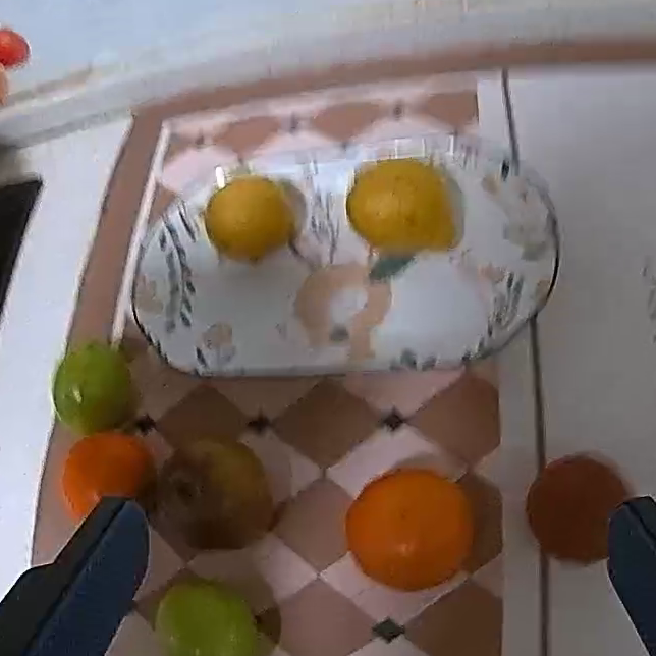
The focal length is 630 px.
> In the sentence 'the floral plate at (325, 307) is ___ than the orange at (410, 528)', which word makes the sentence true, smaller or bigger?
bigger
> If you rescaled a life-size picture of the floral plate at (325, 307) to the real size of the orange at (410, 528), would it get bigger?
no
